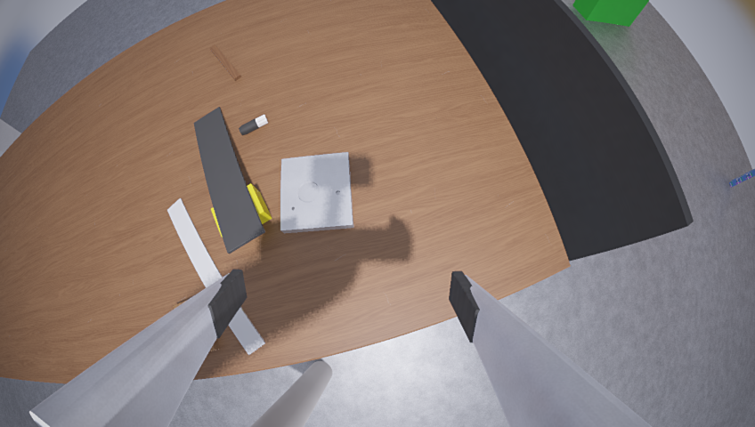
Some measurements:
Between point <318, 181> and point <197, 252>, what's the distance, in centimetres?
18.9cm

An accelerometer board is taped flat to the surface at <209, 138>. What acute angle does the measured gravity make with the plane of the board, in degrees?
80 deg

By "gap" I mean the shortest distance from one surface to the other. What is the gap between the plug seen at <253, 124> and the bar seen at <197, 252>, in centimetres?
12.8cm

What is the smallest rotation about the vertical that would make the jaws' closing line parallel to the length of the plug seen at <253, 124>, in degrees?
27 deg

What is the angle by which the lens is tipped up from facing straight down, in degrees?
16 deg

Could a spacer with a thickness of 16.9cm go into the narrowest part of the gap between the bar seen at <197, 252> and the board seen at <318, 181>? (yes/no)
no

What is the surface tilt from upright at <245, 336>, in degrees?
90 deg

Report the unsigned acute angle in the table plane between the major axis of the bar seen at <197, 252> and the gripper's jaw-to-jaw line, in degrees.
51 deg

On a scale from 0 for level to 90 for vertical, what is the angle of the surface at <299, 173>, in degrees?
0 deg

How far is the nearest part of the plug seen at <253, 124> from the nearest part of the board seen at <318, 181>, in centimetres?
7.3cm

